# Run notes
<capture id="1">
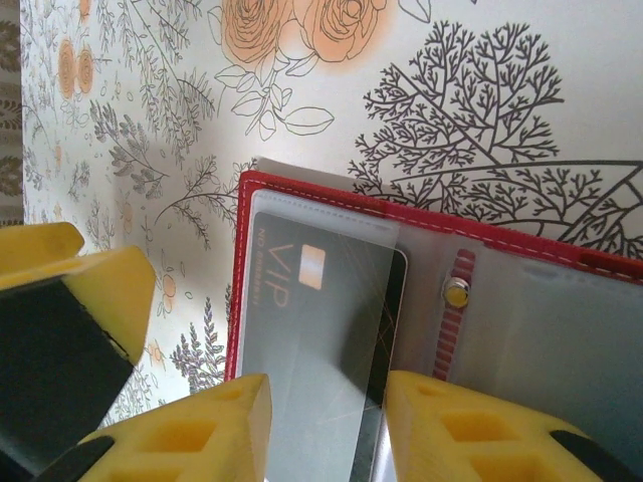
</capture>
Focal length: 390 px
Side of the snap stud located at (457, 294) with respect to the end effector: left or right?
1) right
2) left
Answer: 1) right
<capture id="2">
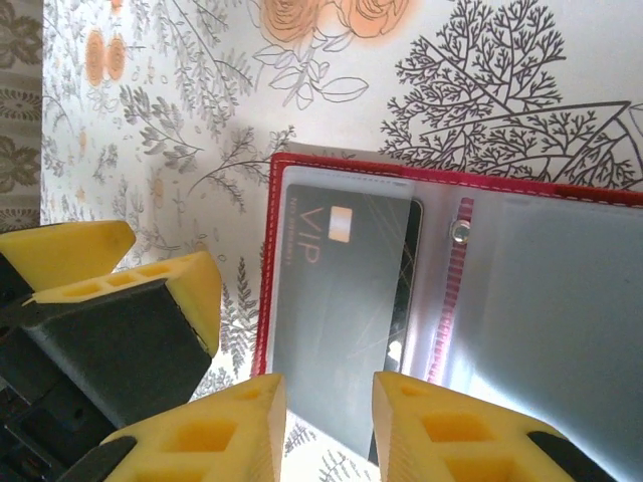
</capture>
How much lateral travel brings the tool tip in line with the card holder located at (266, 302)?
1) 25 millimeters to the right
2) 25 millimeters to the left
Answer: 2) 25 millimeters to the left
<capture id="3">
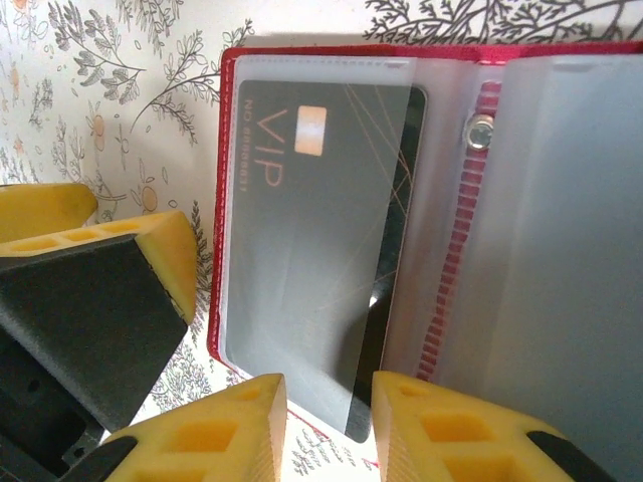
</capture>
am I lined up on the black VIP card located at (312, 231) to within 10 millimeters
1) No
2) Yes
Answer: 1) No
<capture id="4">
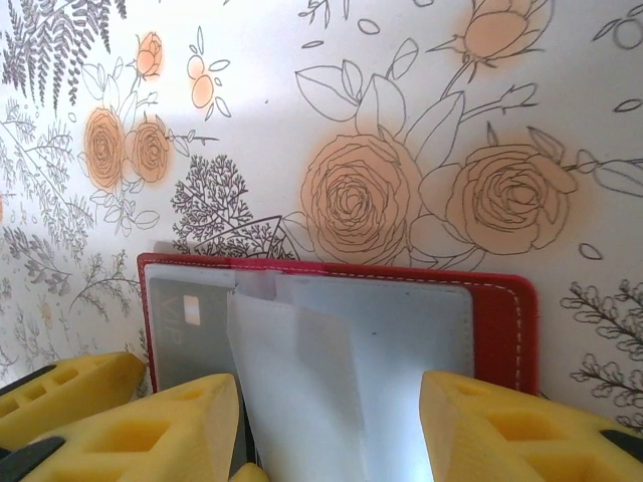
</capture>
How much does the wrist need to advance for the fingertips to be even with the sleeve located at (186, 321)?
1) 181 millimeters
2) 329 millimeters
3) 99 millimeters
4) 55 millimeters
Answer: 4) 55 millimeters
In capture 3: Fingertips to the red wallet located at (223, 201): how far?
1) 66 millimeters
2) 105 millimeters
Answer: 1) 66 millimeters
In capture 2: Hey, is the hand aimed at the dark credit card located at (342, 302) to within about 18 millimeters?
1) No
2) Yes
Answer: 2) Yes
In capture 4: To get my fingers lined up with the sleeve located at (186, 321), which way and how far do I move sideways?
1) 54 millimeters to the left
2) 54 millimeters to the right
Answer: 1) 54 millimeters to the left
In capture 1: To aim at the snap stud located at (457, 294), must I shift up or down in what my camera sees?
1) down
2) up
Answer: 2) up
